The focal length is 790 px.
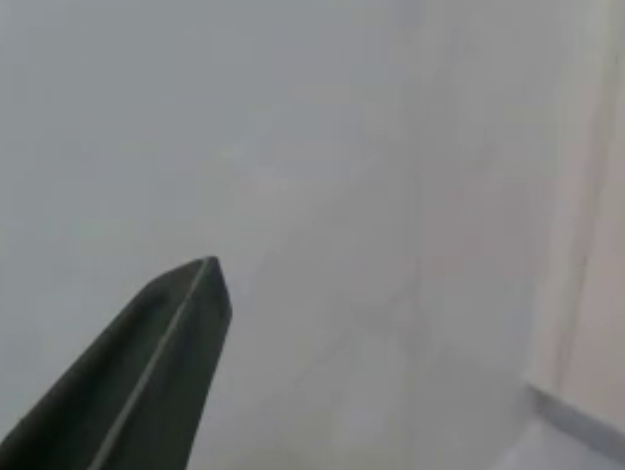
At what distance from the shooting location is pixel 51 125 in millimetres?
313

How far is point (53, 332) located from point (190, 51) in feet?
0.423

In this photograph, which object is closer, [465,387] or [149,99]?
[149,99]

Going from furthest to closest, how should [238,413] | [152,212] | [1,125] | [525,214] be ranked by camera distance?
[525,214], [238,413], [152,212], [1,125]

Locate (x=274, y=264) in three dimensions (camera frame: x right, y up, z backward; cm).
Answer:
(-2.0, -1.7, -43.7)

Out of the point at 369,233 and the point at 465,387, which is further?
the point at 465,387

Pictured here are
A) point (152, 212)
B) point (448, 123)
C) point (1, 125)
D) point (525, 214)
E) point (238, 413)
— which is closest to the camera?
point (1, 125)

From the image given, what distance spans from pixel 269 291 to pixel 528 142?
276 millimetres

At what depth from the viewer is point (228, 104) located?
374 millimetres

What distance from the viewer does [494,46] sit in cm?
53.0

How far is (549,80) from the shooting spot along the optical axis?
0.597 m

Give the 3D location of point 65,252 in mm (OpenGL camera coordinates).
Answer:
(-97, -9, -336)

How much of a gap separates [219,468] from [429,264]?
20.8cm

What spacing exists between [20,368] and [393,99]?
251 mm

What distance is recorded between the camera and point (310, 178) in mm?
436

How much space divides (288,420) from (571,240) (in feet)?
1.116

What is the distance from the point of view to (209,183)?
38.1 cm

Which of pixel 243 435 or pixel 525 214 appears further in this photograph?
pixel 525 214

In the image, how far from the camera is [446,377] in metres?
0.653

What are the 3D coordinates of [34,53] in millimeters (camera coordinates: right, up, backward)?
(-94, 61, -299)

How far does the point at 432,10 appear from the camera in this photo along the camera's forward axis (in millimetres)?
467

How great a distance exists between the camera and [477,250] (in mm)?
614

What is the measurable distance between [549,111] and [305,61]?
28.7cm
